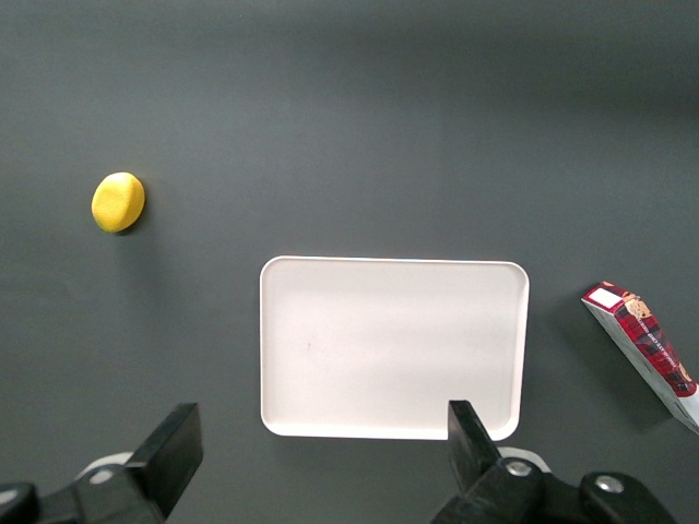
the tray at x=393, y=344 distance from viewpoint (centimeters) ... 61.3
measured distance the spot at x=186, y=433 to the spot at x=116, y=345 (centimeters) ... 57.3
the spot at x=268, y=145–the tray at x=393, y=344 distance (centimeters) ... 33.3
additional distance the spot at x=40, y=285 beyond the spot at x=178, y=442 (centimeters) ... 48.6
